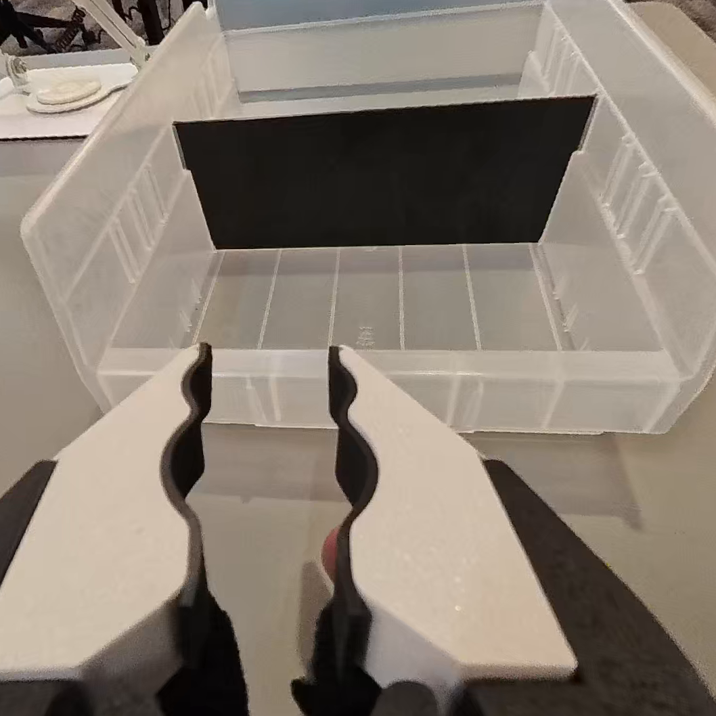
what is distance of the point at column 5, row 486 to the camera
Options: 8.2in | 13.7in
8.2in
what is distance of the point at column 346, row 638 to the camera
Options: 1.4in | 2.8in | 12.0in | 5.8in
2.8in
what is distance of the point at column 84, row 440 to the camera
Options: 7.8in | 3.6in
3.6in
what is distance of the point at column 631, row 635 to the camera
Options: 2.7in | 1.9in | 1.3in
2.7in
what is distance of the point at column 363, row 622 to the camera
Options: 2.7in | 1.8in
2.7in
